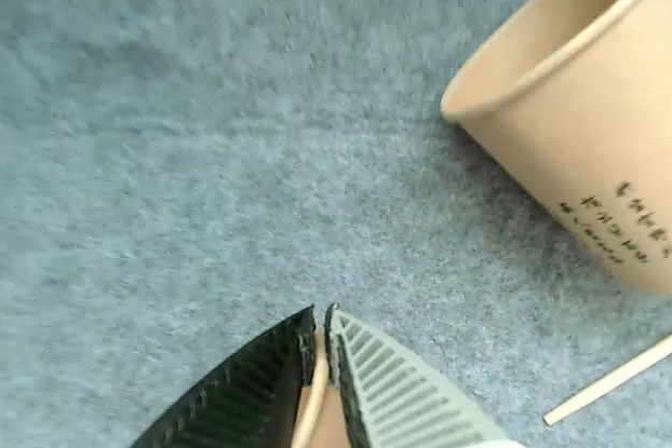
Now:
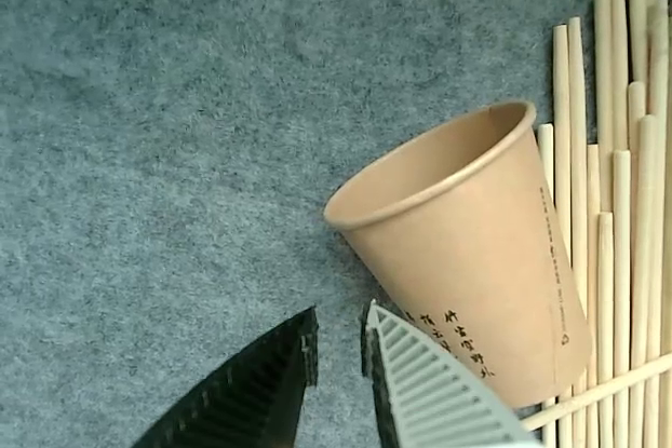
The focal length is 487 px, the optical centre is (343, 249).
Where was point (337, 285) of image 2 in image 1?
[454, 209]
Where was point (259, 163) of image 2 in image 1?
[345, 91]
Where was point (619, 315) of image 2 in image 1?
out of view
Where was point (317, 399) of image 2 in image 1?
[455, 339]
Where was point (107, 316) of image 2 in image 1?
[225, 296]
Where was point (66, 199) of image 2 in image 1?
[158, 182]
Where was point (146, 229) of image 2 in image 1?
[243, 195]
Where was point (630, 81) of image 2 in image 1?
out of view
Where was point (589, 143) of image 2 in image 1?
out of view
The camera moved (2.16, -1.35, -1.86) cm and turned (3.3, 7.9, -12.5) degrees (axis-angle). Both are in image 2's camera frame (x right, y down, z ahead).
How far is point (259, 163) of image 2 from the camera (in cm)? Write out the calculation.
Same point in image 1: (345, 91)
Lens distortion: small
Without the rotation = (345, 91) rotated by (-3.3, -7.9, 12.5) degrees = (309, 118)
Parallax in x = 309 − 259 = 50 px
Pixels from centre = 309 − 343 = -34 px
Depth = (focal length × move right − pixels from centre × move ahead) ÷ parallax = (487 × 2.16 − (-34) × (-1.86)) ÷ 50 = (1051.92 − 63.24) ÷ 50 = 988.68 ÷ 50 = 19.8 cm
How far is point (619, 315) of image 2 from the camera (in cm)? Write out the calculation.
Same point in image 1: out of view, so can't triangulate
Estimated depth ≈ 19.6 cm
